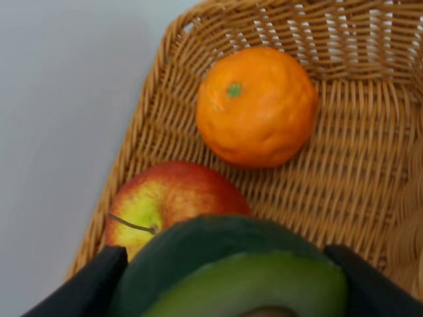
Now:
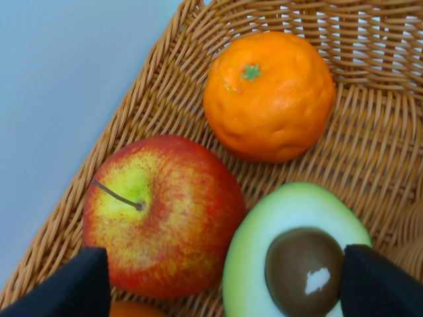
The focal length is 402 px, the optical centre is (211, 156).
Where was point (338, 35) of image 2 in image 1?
[311, 38]
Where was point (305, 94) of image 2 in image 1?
[285, 102]
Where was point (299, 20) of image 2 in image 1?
[274, 31]
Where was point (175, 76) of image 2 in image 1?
[170, 102]
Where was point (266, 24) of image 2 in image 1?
[244, 40]
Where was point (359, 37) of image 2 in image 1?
[331, 36]
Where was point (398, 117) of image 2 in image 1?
[381, 103]
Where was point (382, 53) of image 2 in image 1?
[355, 47]
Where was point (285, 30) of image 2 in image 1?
[263, 41]
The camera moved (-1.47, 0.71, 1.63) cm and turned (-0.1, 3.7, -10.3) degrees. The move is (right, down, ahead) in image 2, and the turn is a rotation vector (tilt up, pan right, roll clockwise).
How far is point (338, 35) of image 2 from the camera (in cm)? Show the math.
Same point in image 1: (311, 38)
Lens distortion: small
Corrected for the turn = (311, 38) rotated by (0.1, -3.7, 10.3) degrees = (303, 56)
Parallax in x = 303 - 338 = -35 px
Pixels from centre = 303 - 211 = 92 px
Depth = (focal length * move right - pixels from centre * move ahead) / parallax = (402 * (-1.47) - 92 * 1.63) / (-35) = (-590.94 - 149.96) / (-35) = -740.9 / (-35) = 21.2 cm
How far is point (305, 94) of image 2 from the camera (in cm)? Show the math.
Same point in image 1: (285, 102)
Lens distortion: small
Corrected for the turn = (285, 102) rotated by (0.1, -3.7, 10.3) degrees = (267, 114)
Parallax in x = 267 - 305 = -38 px
Pixels from centre = 267 - 211 = 56 px
Depth = (focal length * move right - pixels from centre * move ahead) / parallax = (402 * (-1.47) - 56 * 1.63) / (-38) = (-590.94 - 91.28) / (-38) = -682.22 / (-38) = 18.0 cm
